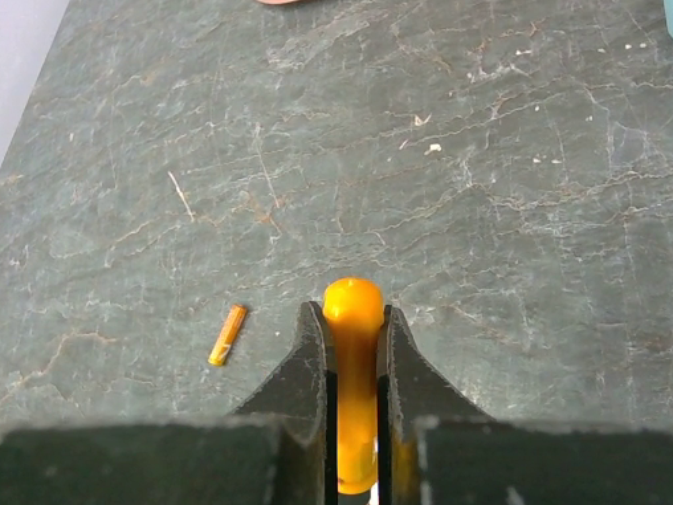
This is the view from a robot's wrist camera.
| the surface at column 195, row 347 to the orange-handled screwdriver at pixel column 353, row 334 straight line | 27.8 cm |
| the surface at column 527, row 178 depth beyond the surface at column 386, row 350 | 15.8 cm |
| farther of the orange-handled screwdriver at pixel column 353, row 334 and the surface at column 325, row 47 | the surface at column 325, row 47 |
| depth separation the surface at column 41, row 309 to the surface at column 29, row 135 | 13.9 cm |
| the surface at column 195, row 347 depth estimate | 37.9 cm |
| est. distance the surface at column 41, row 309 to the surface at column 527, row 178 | 46.2 cm |
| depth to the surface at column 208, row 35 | 49.8 cm |
